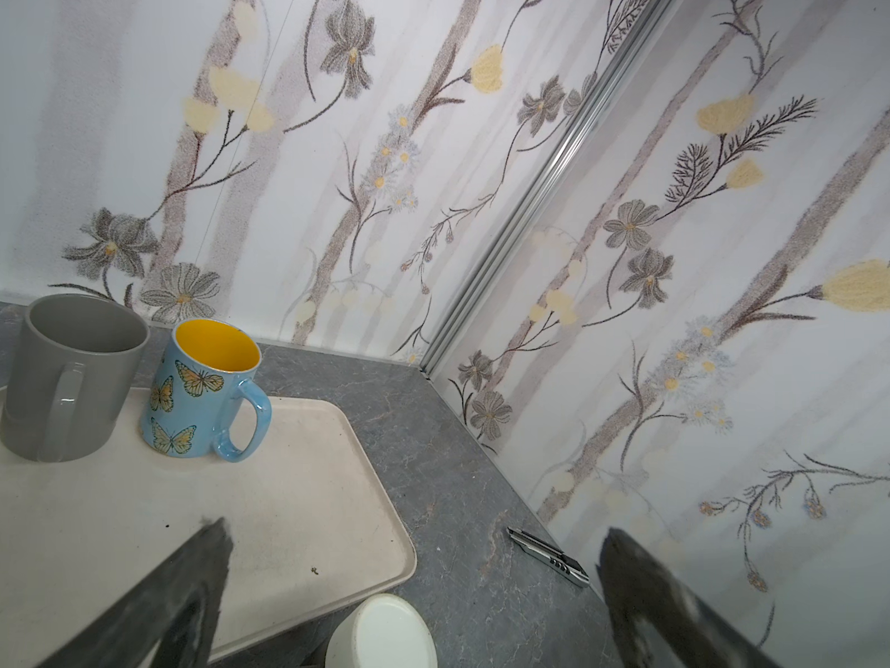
(1) As the camera sees it, are both 'the gripper isn't right of the mug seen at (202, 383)' and 'the mug isn't left of the gripper' true?
Solution: no
(2) To get the mug out of the picture by the shortest sideways route, do I slide it left or right?
Solution: left
